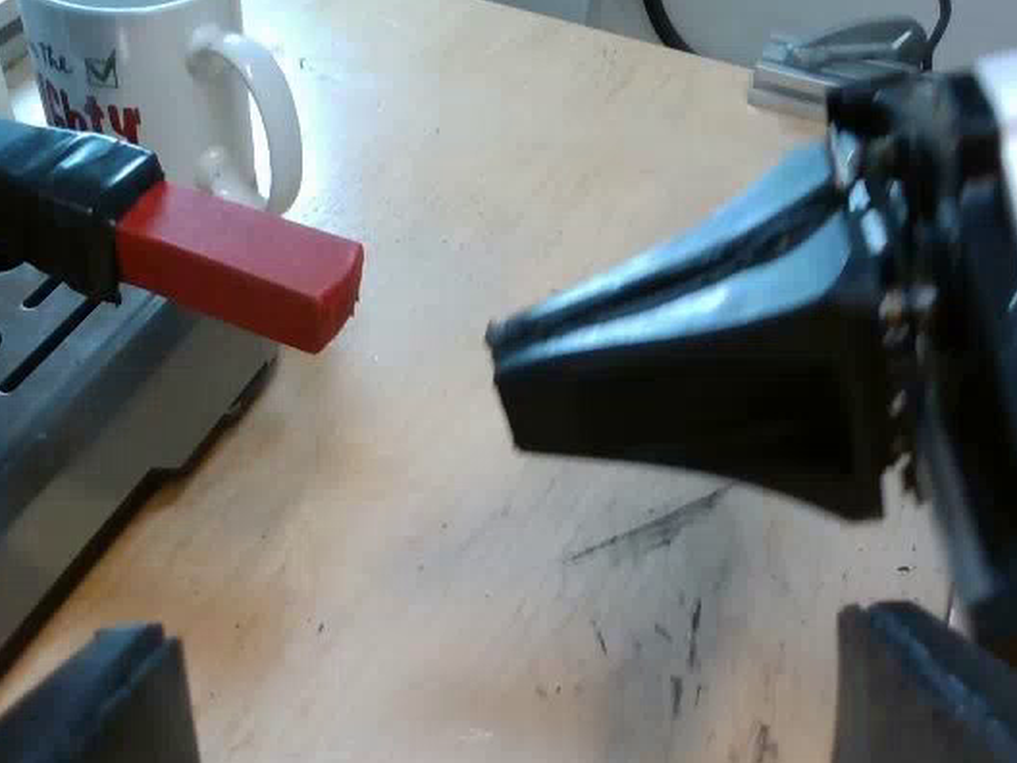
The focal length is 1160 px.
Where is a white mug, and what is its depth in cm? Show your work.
Location: (133, 31)
Endpoints: (39, 80), (286, 80)
Span in the image = 286 - 39 = 247 px
Real span ≈ 9.7 cm
Distance = focal length × real span / span in the image = 1160 × 9.7 / 247 = 45.6 cm
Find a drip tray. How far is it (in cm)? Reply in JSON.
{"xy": [22, 403], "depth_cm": 33.0}
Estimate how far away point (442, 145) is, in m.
0.54
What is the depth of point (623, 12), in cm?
135.4
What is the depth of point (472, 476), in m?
0.40
